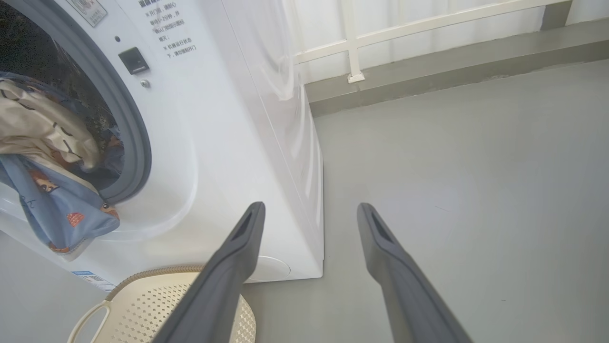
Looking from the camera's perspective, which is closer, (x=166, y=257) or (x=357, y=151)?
(x=166, y=257)

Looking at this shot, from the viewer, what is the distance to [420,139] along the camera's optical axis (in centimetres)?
77.3

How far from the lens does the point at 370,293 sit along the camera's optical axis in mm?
461

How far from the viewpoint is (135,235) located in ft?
1.39

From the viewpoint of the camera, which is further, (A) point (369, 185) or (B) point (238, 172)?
(A) point (369, 185)

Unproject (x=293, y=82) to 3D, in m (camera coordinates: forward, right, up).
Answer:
(0.509, -0.022, 0.238)

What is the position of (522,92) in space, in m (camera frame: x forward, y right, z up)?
(0.806, 0.794, 0.359)

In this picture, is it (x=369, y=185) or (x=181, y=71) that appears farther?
(x=369, y=185)

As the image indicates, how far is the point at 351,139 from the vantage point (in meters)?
0.89

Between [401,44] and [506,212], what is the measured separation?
0.95 meters

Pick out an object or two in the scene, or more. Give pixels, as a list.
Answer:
- grey-blue rubber ring (138, 138)

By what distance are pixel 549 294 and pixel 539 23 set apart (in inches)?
50.74

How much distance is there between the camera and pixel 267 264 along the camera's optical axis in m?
0.46

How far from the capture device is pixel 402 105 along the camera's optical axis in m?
0.97

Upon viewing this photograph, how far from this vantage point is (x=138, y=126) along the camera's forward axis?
0.928 ft

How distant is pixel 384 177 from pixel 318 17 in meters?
0.79

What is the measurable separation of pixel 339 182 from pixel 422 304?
26.50 inches

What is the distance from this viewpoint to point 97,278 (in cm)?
55.6
